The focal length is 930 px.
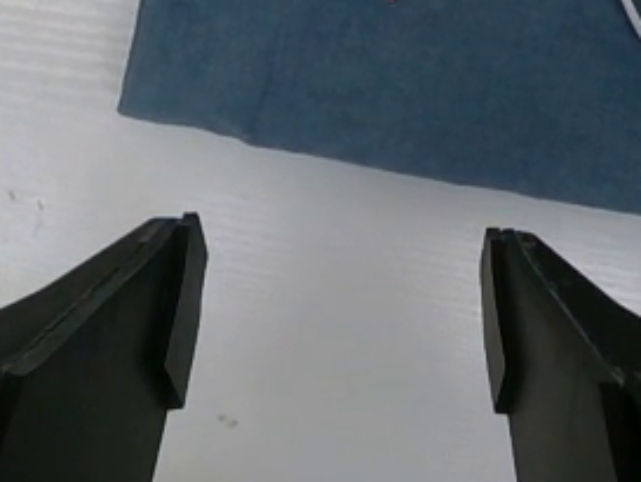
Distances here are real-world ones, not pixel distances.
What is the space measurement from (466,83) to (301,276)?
0.10 meters

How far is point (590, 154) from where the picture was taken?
0.36m

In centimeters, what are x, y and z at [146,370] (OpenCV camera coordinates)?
(-2.4, 1.8, 13.3)

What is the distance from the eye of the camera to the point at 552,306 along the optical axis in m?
0.10

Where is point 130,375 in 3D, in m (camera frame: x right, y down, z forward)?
(-0.025, 0.017, 0.125)

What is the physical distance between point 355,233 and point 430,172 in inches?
1.58

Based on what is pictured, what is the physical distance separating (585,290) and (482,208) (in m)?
0.27

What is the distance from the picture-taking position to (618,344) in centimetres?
9.4

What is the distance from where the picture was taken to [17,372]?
89mm

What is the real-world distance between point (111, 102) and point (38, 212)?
0.05 meters

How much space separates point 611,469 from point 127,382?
6.7cm

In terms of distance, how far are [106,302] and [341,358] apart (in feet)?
0.96

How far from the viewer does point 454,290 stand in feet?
1.28

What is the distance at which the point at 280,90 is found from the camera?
0.35 metres

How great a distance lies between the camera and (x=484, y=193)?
37.3cm

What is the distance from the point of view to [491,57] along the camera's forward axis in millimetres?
346

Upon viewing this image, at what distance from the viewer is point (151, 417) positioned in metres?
0.14

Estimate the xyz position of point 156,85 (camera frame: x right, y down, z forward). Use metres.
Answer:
(-0.061, -0.058, 0.344)
